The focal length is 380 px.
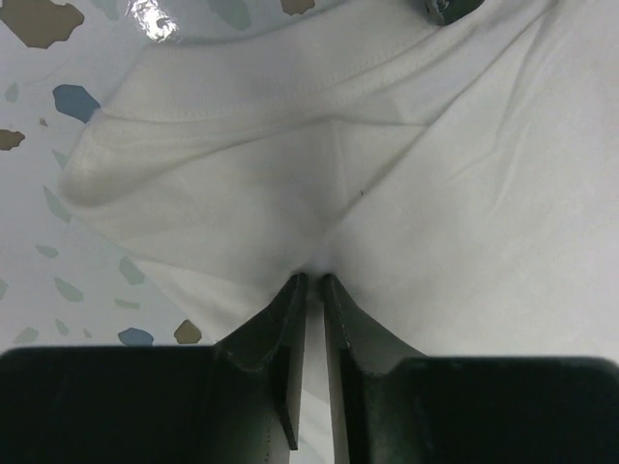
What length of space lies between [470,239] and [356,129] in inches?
2.38

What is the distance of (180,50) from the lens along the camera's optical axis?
0.398ft

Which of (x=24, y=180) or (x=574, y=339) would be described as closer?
(x=24, y=180)

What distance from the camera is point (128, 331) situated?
16.8 cm

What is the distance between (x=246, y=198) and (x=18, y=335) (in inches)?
5.09

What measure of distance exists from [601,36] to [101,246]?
18.9 cm

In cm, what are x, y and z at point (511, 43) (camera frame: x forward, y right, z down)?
(11.6, 6.0, -6.0)

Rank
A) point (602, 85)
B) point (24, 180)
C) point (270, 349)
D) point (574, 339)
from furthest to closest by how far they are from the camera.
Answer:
point (574, 339) → point (24, 180) → point (602, 85) → point (270, 349)

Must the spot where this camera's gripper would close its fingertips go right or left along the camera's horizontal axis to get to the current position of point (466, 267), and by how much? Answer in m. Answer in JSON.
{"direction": "right", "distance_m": 0.060}

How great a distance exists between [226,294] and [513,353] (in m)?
0.126

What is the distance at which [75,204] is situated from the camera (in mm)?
136

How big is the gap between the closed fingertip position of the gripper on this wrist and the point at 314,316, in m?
0.016

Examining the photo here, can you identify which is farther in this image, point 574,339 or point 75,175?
point 574,339

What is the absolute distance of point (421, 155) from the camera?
0.432 ft

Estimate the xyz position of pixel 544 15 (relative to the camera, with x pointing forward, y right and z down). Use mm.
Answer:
(113, 68, -67)

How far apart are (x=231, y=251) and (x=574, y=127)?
12.9 centimetres

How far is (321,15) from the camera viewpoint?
0.116m

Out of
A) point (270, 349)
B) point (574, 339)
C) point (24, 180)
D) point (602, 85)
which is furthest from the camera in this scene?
point (574, 339)

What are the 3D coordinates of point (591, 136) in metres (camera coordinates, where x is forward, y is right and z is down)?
(0.127, 0.093, -0.034)

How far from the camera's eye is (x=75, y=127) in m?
0.133

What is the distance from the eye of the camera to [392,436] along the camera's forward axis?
0.143 ft

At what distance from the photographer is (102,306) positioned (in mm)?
163

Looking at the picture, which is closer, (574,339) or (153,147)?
(153,147)

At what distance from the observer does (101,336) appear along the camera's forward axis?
0.170 meters

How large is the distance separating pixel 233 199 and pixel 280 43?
55mm

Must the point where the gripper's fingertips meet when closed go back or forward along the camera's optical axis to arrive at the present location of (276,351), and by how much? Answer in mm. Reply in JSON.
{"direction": "back", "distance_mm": 71}

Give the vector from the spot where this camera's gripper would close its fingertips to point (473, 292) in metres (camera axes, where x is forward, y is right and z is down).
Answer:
(0.004, 0.065, 0.004)
